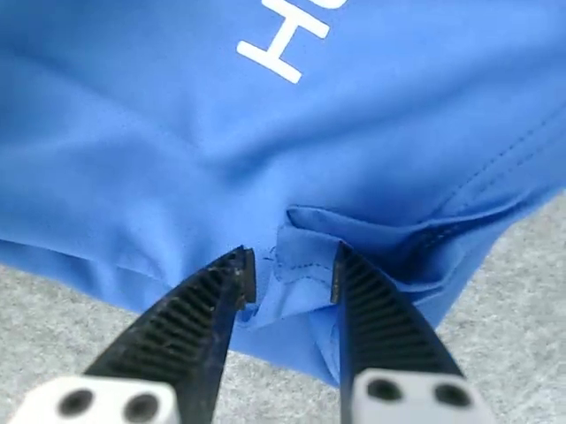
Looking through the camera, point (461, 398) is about 7.5 cm away.
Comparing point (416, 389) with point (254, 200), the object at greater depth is point (254, 200).
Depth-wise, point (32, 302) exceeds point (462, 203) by 5.1 cm.
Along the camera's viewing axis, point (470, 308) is 17.0 cm out.
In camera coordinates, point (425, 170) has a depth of 12.9 cm.
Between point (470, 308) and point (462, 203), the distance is 6.3 cm.
